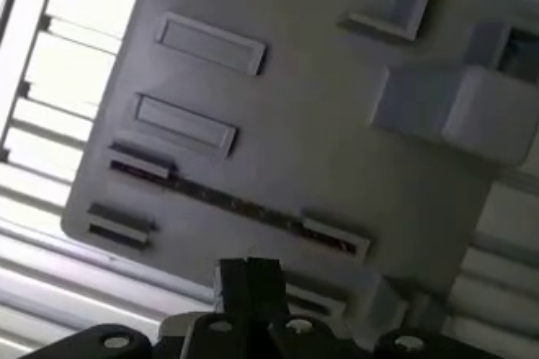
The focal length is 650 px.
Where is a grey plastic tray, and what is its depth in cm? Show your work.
Position in the image: (236, 146)
Edges: (120, 55), (490, 182)
Apparent size = √((490 - 120)² + (182 - 55)²) = 391 px
True size ≈ 21.4 cm
Depth = focal length · true size / apparent size = 650 · 21.4 / 391 = 35.6 cm
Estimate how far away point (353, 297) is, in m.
0.35
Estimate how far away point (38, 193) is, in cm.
36.7
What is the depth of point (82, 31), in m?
0.36
